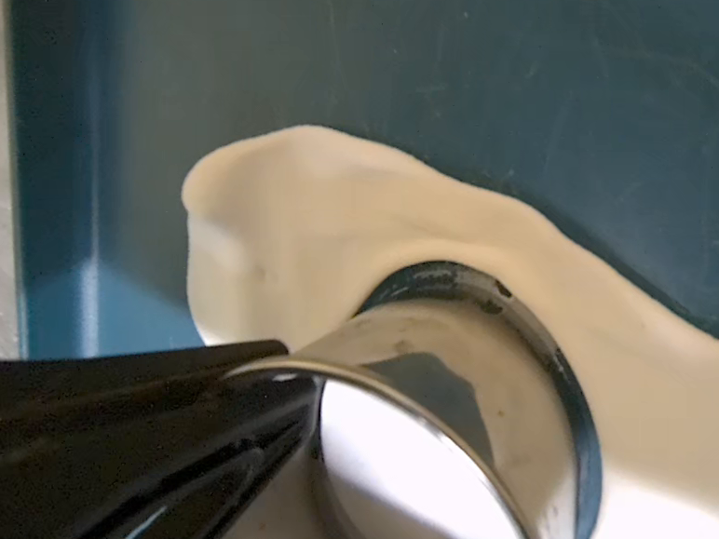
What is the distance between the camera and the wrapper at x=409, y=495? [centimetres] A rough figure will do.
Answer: 14 centimetres.
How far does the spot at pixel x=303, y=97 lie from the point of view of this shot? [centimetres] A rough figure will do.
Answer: I'd say 14 centimetres.
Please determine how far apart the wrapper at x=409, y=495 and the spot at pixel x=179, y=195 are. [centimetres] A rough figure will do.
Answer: Around 9 centimetres, point to point.
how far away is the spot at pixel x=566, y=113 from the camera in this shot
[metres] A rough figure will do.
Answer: I'd say 0.11 metres.
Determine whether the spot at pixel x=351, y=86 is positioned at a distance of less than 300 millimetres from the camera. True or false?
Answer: true
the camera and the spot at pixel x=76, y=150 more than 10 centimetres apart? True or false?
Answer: true
